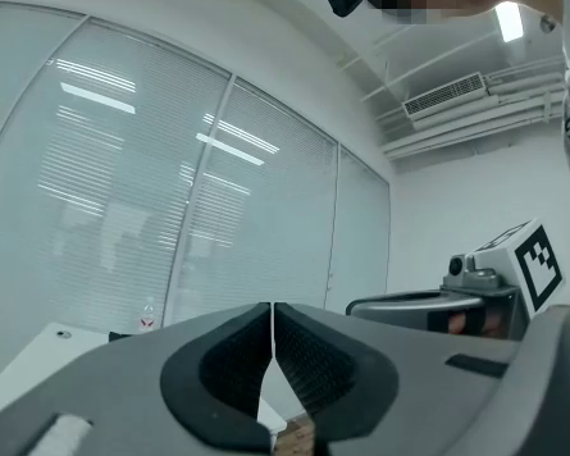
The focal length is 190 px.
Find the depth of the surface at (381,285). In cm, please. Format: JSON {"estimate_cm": 196}
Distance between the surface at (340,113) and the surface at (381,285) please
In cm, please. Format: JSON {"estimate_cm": 183}
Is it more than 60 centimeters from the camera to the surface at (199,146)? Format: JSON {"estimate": true}
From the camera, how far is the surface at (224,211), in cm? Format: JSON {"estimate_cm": 100}
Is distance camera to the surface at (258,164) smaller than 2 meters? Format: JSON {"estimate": true}
